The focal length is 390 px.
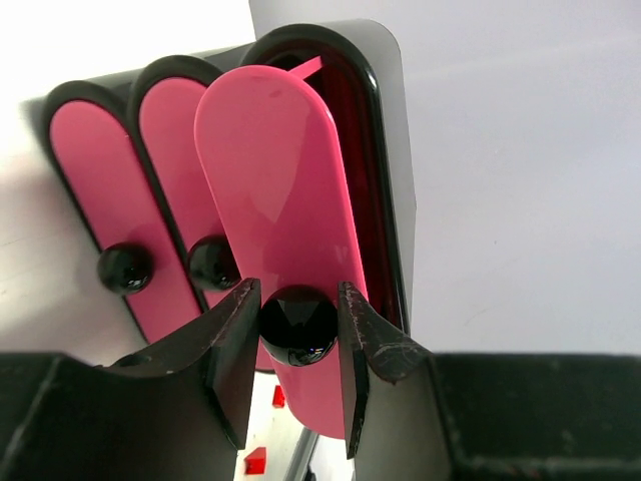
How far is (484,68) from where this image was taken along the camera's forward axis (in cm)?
50.9

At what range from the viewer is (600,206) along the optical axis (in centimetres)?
52.7

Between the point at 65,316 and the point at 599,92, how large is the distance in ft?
2.00

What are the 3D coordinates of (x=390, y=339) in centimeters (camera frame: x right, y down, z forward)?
(1.7, 2.1, 8.8)

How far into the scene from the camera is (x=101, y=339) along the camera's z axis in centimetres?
24.4

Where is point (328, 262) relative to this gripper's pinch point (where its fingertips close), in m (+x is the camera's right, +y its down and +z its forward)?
(0.011, -0.010, 0.002)

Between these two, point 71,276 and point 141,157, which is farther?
point 71,276

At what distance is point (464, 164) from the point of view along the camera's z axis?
55.6cm

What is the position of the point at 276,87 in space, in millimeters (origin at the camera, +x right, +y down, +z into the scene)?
(-11, -49, 124)

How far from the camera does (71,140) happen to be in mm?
209

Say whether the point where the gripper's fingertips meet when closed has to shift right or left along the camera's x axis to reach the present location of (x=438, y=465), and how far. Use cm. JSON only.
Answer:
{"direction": "right", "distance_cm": 1.9}

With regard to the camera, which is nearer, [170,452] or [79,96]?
[170,452]

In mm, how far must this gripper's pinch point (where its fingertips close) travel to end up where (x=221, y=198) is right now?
45

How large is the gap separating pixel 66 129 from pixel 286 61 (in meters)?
0.13

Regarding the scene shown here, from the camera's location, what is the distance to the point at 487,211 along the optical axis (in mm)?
570

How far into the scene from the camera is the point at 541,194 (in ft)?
1.78

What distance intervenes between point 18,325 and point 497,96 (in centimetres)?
55.9

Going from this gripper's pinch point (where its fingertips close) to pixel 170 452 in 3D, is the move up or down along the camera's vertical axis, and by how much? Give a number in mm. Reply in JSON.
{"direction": "down", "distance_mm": 18}

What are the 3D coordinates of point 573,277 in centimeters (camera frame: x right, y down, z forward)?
(38.0, 4.8, 56.8)

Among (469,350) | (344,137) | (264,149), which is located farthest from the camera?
(469,350)

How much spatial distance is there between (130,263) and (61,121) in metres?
0.08

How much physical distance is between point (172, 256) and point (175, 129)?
2.92 inches

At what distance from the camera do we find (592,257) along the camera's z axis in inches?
21.71

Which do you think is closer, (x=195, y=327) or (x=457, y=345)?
(x=195, y=327)

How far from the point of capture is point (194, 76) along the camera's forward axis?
178 millimetres

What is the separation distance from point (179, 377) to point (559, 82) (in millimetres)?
589

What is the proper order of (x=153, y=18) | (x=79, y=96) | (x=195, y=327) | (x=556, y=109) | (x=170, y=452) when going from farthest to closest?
(x=556, y=109) → (x=153, y=18) → (x=79, y=96) → (x=195, y=327) → (x=170, y=452)
